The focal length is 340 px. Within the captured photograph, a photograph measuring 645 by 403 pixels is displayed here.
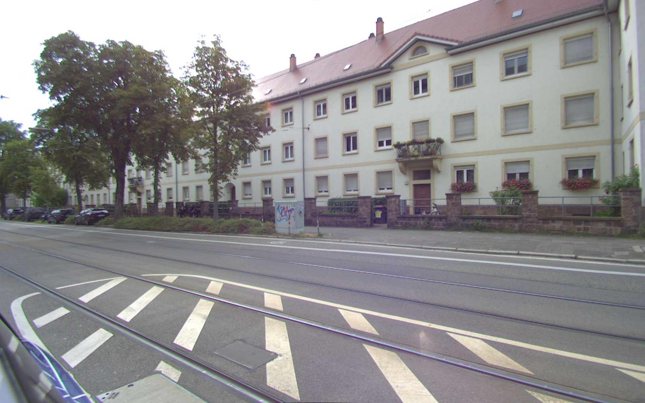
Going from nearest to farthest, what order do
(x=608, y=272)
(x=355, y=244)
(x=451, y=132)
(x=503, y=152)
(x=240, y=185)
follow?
(x=608, y=272), (x=355, y=244), (x=503, y=152), (x=451, y=132), (x=240, y=185)

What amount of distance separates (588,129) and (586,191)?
2.99 m

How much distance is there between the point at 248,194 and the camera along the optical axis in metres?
32.3

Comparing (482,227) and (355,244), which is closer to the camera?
(355,244)

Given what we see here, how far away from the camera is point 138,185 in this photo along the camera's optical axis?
4612 centimetres

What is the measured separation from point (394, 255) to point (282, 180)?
69.2ft

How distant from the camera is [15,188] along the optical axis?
45.0 metres

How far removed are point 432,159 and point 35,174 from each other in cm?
4213

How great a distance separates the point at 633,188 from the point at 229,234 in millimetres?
15851

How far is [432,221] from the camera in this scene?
49.7ft

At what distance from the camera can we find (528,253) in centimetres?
947

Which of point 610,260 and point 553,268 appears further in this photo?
point 610,260

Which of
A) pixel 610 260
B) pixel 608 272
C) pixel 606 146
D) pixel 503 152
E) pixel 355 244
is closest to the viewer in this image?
pixel 608 272

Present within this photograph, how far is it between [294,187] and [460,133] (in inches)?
537

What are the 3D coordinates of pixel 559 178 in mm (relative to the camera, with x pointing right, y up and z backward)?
(12379, 1112, -17134)

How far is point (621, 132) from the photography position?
15714mm

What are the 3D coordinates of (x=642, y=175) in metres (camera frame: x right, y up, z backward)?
(10.97, 0.82, -11.31)

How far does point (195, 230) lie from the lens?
1830 centimetres

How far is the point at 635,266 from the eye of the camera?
683 cm

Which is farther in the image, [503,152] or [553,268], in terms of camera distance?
[503,152]

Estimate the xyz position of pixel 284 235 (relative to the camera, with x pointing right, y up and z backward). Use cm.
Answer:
(-149, -155, -1519)

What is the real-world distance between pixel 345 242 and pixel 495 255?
5244 millimetres

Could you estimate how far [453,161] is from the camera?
20.3 metres
